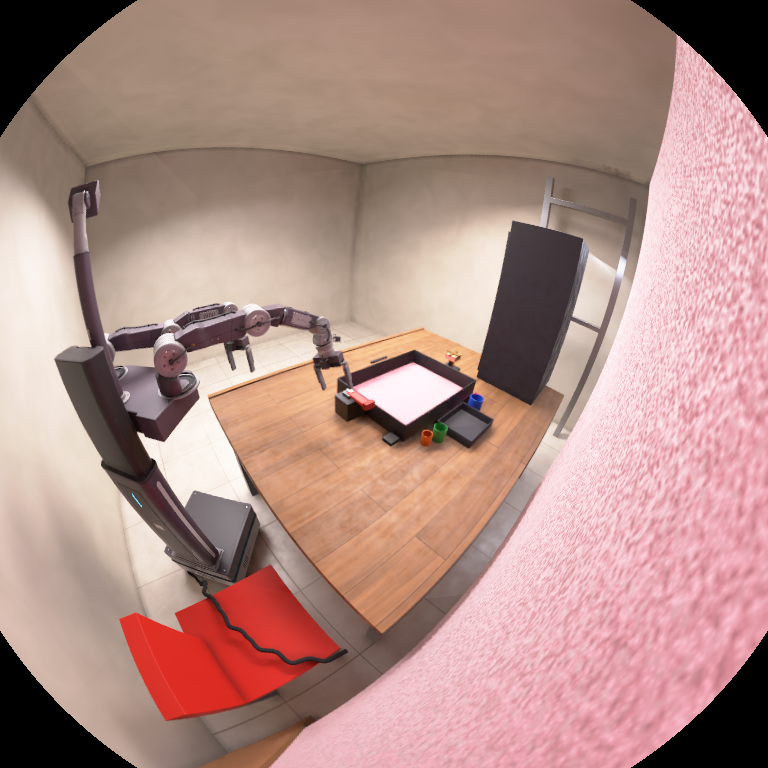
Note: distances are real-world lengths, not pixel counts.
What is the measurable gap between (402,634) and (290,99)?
129.59 inches

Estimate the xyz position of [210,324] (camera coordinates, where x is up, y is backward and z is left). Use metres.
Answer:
(0.169, -0.663, 0.493)

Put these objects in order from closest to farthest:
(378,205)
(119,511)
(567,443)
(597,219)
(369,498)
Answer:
(369,498) < (567,443) < (119,511) < (597,219) < (378,205)

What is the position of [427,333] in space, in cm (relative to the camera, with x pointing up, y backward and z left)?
(40.6, -216.9, -35.0)

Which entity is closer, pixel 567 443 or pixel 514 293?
pixel 567 443

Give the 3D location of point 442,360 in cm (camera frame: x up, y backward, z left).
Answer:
(15.4, -176.9, -38.3)

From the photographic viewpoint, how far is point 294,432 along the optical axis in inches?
42.01

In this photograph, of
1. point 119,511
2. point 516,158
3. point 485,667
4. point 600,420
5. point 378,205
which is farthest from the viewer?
point 378,205

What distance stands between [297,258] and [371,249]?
1056 millimetres

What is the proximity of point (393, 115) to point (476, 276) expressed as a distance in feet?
5.979

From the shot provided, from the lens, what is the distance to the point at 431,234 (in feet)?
9.389

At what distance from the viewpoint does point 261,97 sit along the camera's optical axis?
994mm

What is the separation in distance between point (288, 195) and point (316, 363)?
2.943m

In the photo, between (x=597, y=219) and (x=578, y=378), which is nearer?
(x=597, y=219)

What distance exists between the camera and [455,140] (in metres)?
1.802

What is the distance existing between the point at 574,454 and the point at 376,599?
0.644 metres

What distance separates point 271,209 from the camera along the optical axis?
8.709 ft

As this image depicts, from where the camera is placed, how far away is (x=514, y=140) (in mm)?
1461

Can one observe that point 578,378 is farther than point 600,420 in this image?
Yes

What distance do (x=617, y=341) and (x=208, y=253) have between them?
348.7 centimetres

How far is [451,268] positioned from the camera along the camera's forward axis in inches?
112.35

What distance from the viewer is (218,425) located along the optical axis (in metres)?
2.035

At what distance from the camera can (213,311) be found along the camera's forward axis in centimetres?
87.9
